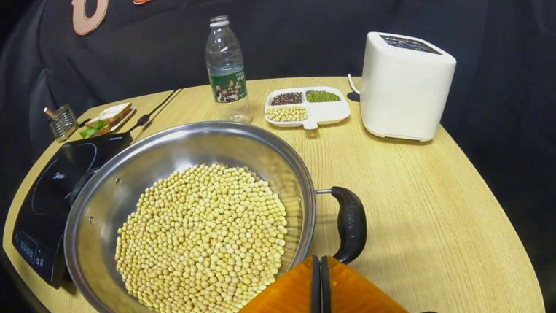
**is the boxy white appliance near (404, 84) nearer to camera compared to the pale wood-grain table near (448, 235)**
No.

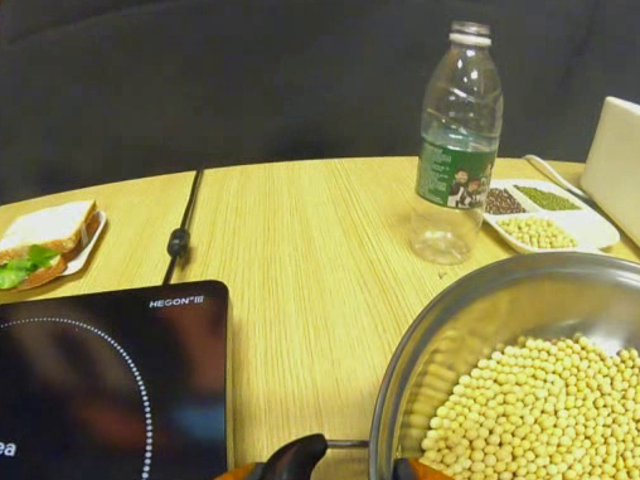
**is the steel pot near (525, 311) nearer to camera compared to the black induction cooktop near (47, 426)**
No.

